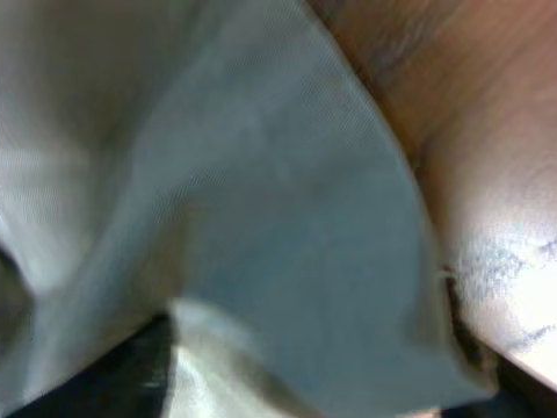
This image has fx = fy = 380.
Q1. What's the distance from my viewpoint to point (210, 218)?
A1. 9.9 cm

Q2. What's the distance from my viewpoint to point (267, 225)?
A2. 9.5 cm

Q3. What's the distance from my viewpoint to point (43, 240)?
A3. 11.8 cm

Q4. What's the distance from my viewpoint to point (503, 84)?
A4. 7.1 cm

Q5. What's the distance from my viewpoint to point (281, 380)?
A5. 11.2 cm

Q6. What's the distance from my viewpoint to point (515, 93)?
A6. 7.1 cm

